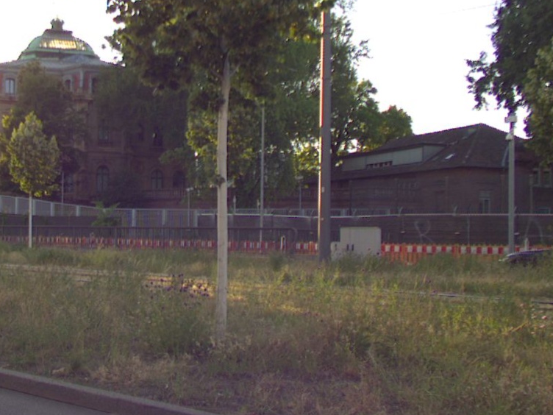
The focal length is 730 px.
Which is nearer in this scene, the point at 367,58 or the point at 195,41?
the point at 195,41

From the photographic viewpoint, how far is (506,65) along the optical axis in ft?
140

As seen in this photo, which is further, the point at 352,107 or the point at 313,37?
the point at 352,107

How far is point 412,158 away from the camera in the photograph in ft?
224

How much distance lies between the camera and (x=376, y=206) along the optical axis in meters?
64.1

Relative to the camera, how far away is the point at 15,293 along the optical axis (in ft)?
33.8

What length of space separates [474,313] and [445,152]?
195ft

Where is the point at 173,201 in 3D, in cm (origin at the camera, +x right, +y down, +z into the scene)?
(-950, -48, 6721)

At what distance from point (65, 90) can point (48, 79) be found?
2.27 metres

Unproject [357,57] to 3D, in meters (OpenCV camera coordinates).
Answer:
(8.04, -15.41, 81.01)

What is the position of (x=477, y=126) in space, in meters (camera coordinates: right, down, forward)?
(17.11, -6.96, 70.23)

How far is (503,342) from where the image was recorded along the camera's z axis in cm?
869

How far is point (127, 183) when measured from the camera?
65418 mm

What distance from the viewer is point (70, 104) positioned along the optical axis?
73613mm

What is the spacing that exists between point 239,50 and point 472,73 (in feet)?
130

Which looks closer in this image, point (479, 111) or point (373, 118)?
point (479, 111)

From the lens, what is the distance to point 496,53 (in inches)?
1815

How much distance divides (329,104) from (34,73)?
55.6 metres

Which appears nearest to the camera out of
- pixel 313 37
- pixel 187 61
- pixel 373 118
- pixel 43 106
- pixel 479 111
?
pixel 187 61

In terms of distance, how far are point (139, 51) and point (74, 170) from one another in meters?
63.1

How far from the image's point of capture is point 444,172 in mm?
63828

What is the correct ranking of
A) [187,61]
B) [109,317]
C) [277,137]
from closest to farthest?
1. [187,61]
2. [109,317]
3. [277,137]

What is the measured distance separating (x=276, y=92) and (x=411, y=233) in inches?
1196
